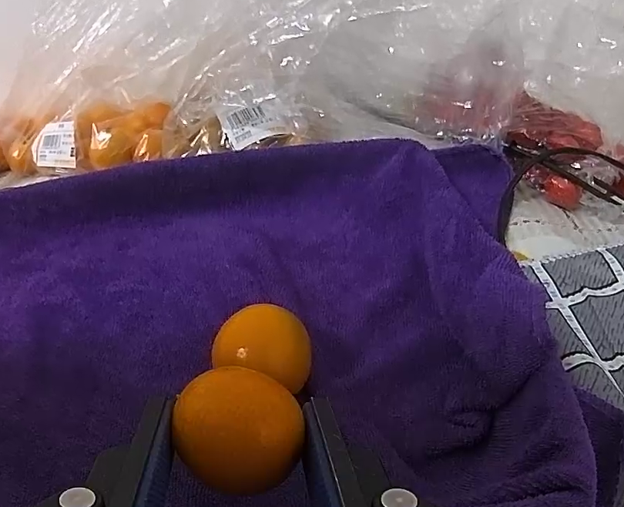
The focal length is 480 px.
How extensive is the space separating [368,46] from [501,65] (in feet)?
0.261

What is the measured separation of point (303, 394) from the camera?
0.523 feet

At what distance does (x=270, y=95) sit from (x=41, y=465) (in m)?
0.237

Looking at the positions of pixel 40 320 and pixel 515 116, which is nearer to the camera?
pixel 40 320

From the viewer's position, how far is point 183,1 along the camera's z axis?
315 millimetres

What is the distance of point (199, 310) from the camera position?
0.201 m

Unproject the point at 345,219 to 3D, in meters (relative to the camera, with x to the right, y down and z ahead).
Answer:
(0.017, -0.017, 0.241)

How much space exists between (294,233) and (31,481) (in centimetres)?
16.7

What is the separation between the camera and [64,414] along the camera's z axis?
0.512ft

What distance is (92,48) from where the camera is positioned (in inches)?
12.55

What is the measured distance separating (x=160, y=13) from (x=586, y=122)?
0.321 metres

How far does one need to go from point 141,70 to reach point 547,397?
0.335 m

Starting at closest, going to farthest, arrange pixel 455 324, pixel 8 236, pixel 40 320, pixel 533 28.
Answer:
pixel 455 324 < pixel 40 320 < pixel 8 236 < pixel 533 28

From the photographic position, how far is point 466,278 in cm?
17.3

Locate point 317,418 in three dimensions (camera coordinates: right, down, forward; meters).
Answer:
(0.002, 0.037, 0.102)

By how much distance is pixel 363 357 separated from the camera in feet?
0.572

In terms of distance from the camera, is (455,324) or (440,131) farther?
(440,131)

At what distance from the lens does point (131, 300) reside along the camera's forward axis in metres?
0.208

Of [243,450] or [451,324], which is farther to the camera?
[451,324]

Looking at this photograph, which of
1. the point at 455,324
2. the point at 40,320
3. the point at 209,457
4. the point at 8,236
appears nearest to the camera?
the point at 209,457

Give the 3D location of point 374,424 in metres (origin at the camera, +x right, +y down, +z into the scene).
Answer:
(0.022, 0.056, 0.150)

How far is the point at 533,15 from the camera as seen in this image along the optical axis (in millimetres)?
338

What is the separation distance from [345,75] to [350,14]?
3.8 centimetres
